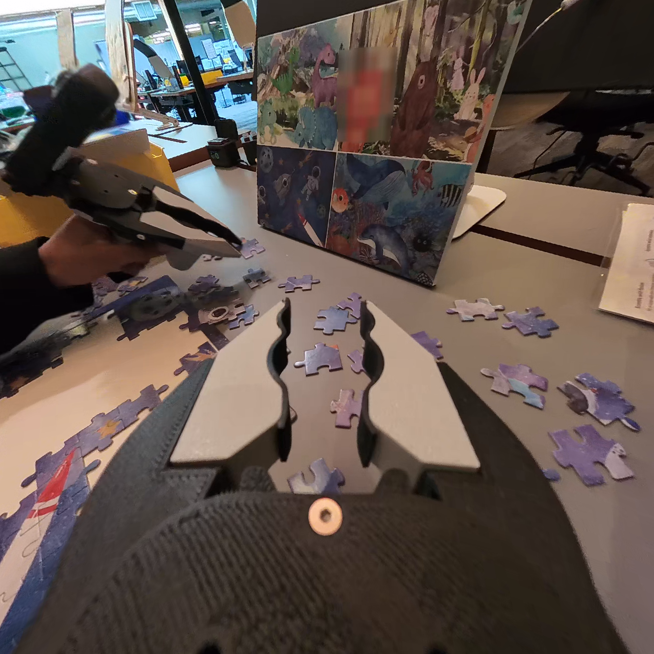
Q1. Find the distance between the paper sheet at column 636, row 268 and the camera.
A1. 26.0 cm

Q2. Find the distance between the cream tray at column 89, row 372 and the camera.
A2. 27.5 cm

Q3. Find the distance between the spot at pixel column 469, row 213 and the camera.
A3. 37.1 cm

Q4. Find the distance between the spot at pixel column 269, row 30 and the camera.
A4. 36.0 cm

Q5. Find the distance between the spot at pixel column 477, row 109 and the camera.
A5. 21.5 cm

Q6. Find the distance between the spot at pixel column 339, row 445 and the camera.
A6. 19.1 cm

